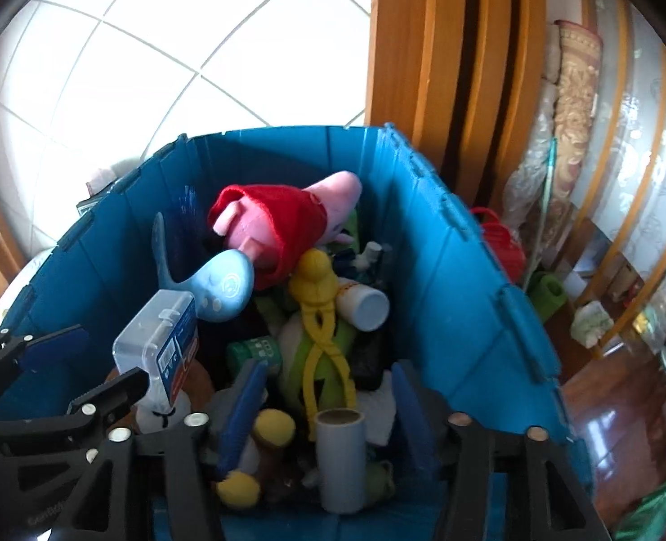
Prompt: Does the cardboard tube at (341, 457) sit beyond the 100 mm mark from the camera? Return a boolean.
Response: True

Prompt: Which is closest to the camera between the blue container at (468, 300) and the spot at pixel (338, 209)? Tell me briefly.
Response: The blue container at (468, 300) is closer.

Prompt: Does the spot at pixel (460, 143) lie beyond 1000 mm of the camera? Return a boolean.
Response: False

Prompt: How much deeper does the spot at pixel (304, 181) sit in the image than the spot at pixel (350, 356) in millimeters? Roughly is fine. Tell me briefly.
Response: Something like 243 mm.

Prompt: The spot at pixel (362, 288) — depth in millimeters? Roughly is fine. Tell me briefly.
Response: It's about 297 mm away.

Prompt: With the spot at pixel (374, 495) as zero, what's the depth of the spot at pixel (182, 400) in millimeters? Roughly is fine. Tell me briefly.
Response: Roughly -69 mm.

